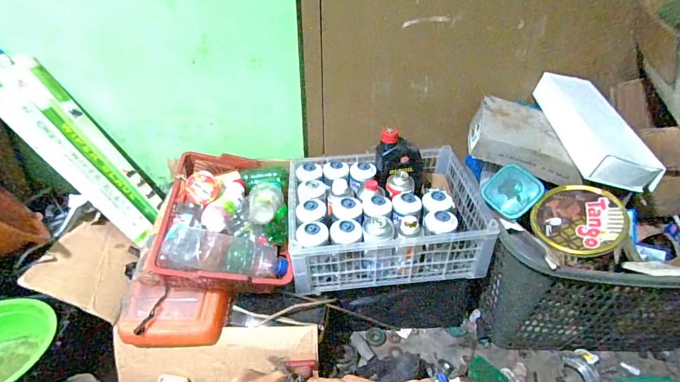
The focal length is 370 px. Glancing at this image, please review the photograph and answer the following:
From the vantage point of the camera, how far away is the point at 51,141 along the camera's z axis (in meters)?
0.780

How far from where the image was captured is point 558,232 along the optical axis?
26.60 inches

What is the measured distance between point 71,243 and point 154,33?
19.42 inches

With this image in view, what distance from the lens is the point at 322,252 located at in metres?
0.739

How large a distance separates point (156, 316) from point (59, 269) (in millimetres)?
233

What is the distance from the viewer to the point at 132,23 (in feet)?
2.644

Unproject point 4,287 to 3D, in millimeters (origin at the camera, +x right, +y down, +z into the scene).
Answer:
(-709, 204, 781)

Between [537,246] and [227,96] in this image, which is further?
[227,96]

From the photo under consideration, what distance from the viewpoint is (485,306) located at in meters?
0.917

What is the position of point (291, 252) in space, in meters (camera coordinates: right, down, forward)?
(-0.093, 0.119, 0.715)

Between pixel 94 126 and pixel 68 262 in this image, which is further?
pixel 94 126

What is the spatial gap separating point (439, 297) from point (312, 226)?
396mm

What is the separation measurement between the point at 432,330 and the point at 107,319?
29.31 inches

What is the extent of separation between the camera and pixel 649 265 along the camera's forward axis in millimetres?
732

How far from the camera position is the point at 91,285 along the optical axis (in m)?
0.775

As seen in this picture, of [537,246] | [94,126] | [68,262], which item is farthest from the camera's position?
[94,126]

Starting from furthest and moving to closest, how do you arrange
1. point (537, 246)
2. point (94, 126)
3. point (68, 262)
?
1. point (94, 126)
2. point (68, 262)
3. point (537, 246)

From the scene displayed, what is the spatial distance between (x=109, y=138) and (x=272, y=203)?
0.503 metres

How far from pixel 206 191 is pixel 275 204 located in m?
0.177

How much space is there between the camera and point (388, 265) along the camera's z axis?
0.780m

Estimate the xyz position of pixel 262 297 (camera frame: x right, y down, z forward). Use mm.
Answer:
(-168, 231, 800)

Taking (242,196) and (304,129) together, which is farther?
(304,129)

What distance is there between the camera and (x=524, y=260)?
2.244ft
